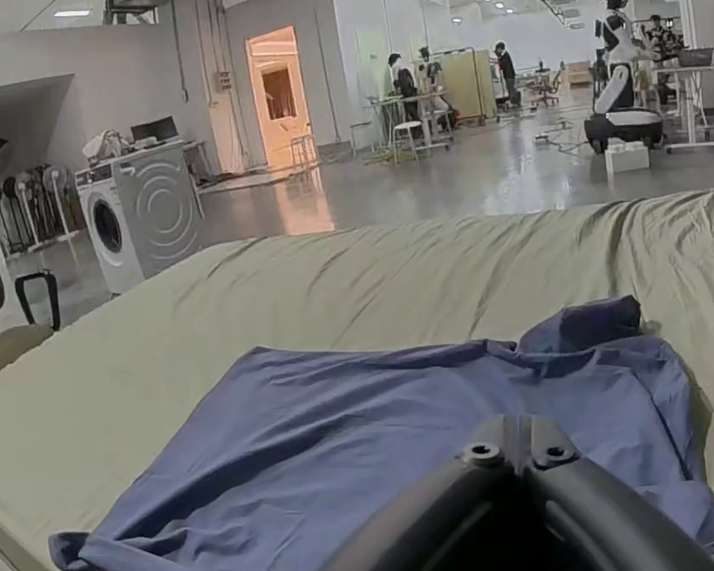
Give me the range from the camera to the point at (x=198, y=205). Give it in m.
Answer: ~3.17 metres
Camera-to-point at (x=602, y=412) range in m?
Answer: ~0.45 metres
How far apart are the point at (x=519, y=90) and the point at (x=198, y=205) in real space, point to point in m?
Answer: ~5.79 metres
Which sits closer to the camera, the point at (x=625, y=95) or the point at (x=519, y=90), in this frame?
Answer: The point at (x=625, y=95)
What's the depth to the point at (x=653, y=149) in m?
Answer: ~3.40 metres
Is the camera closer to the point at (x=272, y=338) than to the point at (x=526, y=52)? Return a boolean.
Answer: True
